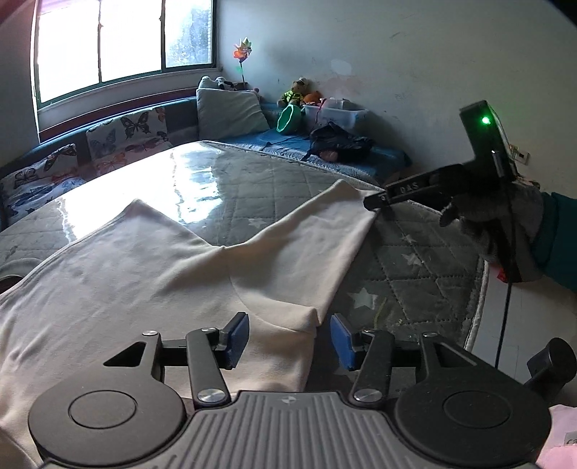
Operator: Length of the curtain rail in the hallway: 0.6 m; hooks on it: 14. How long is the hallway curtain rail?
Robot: 0.6 m
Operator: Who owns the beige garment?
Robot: Can't tell from the photo.
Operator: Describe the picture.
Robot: A beige long-sleeved garment is spread on a grey star-patterned surface, with a black gripper holding the end of one sleeve and cushions by a window behind.
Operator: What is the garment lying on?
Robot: A grey surface with a star pattern.
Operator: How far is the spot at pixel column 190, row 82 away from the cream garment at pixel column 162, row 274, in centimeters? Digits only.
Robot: 300.6
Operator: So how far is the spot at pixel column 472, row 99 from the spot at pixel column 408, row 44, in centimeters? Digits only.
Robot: 58.5
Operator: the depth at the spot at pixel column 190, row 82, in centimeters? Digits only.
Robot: 235.2
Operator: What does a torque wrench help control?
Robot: How tightly a fastener is turned.
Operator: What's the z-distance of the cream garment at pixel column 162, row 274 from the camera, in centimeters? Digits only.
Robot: 22.9
